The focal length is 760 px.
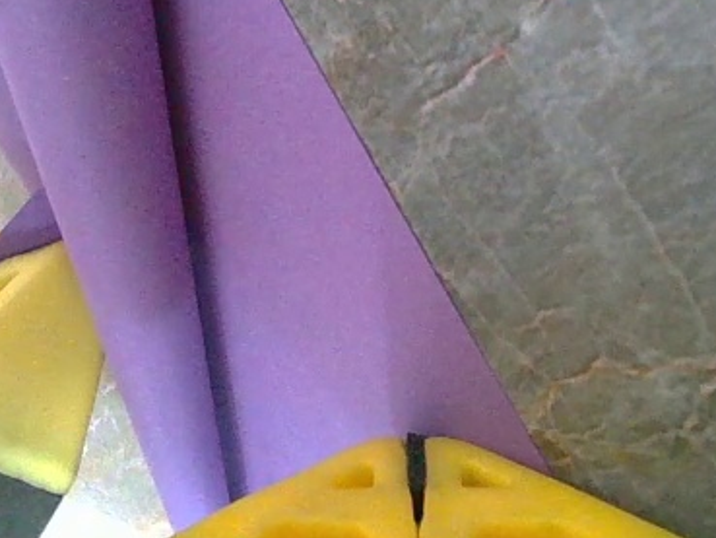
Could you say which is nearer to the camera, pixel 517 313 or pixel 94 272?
pixel 517 313

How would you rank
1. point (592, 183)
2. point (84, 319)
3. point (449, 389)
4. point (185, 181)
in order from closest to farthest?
point (592, 183) < point (449, 389) < point (185, 181) < point (84, 319)

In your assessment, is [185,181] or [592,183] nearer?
[592,183]

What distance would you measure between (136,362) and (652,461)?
78 mm

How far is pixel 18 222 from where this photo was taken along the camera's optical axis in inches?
5.34

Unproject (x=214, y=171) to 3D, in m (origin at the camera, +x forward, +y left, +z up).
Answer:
(0.103, 0.019, 0.013)

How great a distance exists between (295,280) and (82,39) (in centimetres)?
3.8

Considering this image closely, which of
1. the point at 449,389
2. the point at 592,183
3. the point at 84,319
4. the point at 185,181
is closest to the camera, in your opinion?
the point at 592,183

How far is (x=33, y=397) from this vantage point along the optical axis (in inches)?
5.13

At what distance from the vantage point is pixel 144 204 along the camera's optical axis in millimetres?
104

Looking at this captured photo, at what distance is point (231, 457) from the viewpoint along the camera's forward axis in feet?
0.453

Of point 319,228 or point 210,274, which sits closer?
point 319,228

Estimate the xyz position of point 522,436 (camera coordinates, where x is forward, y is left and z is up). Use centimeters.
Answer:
(8.1, -1.8, -1.8)

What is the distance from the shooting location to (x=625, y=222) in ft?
0.199

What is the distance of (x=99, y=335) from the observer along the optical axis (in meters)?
0.122

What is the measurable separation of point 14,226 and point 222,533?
84mm

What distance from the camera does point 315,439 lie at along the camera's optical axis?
114 mm

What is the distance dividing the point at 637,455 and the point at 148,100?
0.070 m

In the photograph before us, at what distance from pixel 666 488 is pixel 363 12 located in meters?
0.053

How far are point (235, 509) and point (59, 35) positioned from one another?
2.19 inches

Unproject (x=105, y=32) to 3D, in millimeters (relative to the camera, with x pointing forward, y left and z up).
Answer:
(89, 29, 28)

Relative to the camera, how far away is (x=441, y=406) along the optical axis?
0.089 meters

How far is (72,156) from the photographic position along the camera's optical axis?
9.8cm
